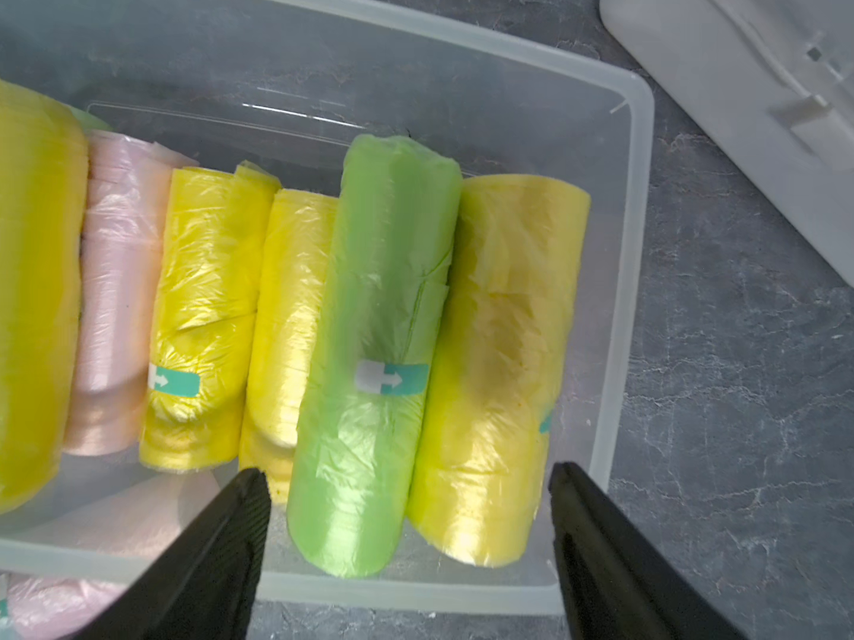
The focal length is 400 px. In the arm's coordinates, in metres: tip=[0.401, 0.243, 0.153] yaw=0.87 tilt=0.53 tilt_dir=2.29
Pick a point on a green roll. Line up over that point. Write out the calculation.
Green roll: pixel (375, 347)
Where the gripper would land: (396, 434)
Offset right in the image: about -0.007 m
Offset up in the image: about 0.029 m
Image right, in the arm's axes = (cos(yaw), sin(yaw)) = (cos(0.87), sin(0.87)) = (0.645, 0.764)
Image up, in the arm's axes = (-sin(yaw), cos(yaw)) = (-0.764, 0.645)
Move = offset right * image right + offset up * image up = -0.007 * (0.645, 0.764) + 0.029 * (-0.764, 0.645) = (-0.027, 0.013) m
New position = tip + move = (0.401, 0.243) + (-0.027, 0.013) = (0.374, 0.256) m
Distance to move = sqrt((-0.027)^2 + 0.013^2) = 0.030 m
Lined up already (within 0.02 m)? 0.030 >= 0.02, so no
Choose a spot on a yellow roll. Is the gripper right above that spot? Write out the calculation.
Yellow roll: pixel (504, 359)
Where the gripper would land: (396, 434)
Offset right in the image: about 0.038 m
Offset up in the image: about 0.024 m
Image right, in the arm's axes = (cos(yaw), sin(yaw)) = (cos(0.87), sin(0.87)) = (0.645, 0.764)
Image up, in the arm's axes = (-sin(yaw), cos(yaw)) = (-0.764, 0.645)
Move = offset right * image right + offset up * image up = 0.038 * (0.645, 0.764) + 0.024 * (-0.764, 0.645) = (0.006, 0.045) m
New position = tip + move = (0.401, 0.243) + (0.006, 0.045) = (0.407, 0.288) m
Distance to move = sqrt(0.006^2 + 0.045^2) = 0.045 m
Lined up (within 0.02 m)? 0.045 >= 0.02, so no
